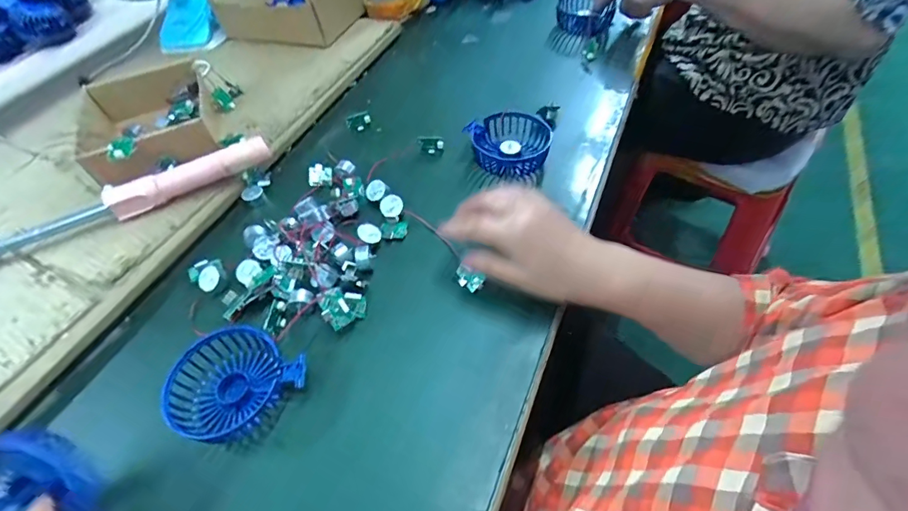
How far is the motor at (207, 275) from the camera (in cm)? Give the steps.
Opposite edges: (188, 275), (226, 275)
Actual size ≈ 3.9 cm
Size in the image = 226 - 188 = 38 px
Focal length ≈ 440 px
Distance = focal length × actual size / size in the image = 440 × 3.9 / 38 = 45.2 cm
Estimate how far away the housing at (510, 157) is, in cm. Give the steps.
Opposite edges: (462, 130), (551, 130)
Actual size ≈ 10.5 cm
Size in the image = 551 - 462 = 89 px
Distance = focal length × actual size / size in the image = 440 × 10.5 / 89 = 51.9 cm
